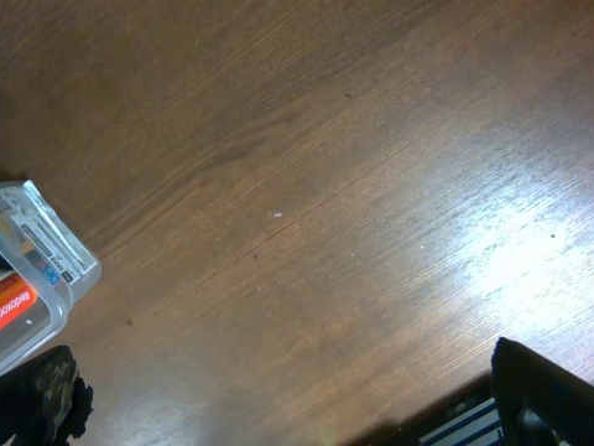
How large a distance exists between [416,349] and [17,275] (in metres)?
0.352

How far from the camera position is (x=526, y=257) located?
1.251 feet

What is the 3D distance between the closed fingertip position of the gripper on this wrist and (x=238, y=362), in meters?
0.321

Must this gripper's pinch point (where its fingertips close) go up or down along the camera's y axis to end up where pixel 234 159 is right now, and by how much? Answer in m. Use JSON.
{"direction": "up", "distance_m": 0.090}

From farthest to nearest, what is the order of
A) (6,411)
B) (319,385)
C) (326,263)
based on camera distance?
(319,385) → (326,263) → (6,411)

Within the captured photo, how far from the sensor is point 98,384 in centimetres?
39.3

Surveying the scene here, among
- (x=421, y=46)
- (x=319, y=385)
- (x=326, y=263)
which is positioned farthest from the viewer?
(x=319, y=385)

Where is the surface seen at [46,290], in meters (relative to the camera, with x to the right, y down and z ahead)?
(-0.173, 0.047, 0.264)

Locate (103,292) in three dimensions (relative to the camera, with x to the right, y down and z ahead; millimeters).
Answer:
(-184, 67, 369)

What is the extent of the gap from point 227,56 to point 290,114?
0.070 metres

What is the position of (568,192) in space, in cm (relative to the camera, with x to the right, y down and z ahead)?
(23.9, -2.7, 36.9)

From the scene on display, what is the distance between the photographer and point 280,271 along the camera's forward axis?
0.373 meters

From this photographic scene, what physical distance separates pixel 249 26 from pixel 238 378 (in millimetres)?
324

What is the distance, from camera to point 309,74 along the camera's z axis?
0.333m

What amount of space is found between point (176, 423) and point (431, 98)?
39.7 centimetres

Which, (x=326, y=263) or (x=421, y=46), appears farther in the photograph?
(x=326, y=263)

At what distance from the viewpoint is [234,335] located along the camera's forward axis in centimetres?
38.6

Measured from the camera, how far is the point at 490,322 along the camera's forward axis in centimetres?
39.6

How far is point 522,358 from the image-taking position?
82mm

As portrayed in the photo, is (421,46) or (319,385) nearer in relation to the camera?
(421,46)

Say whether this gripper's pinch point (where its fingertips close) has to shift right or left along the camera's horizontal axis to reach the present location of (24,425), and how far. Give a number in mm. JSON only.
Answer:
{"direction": "left", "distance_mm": 43}

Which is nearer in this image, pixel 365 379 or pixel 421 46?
pixel 421 46

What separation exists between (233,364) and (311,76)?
27.9 cm

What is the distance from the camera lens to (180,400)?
0.402 meters

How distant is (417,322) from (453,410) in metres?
0.105

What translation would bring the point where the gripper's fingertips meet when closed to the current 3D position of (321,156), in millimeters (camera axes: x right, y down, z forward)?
(27, -92, 255)

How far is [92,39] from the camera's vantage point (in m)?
0.316
